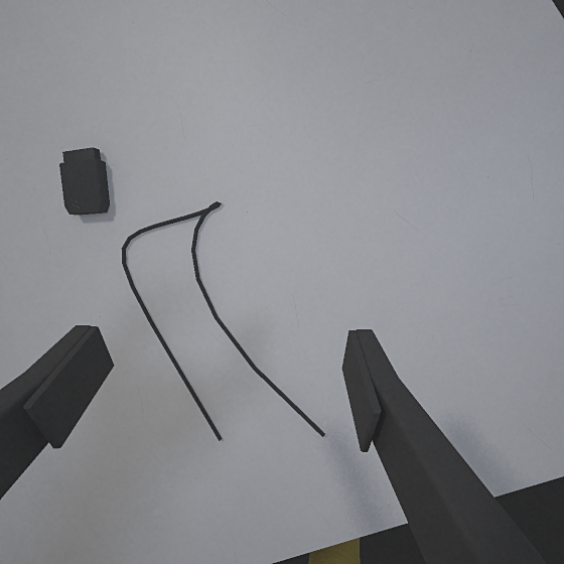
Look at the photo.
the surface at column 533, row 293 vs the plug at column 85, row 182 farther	the plug at column 85, row 182
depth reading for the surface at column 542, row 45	149 millimeters
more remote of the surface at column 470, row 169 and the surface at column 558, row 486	the surface at column 558, row 486
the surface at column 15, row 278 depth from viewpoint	254 millimeters
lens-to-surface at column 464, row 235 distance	168 millimeters
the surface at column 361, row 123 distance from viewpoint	173 millimeters
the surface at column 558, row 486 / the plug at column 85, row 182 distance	1456 millimeters
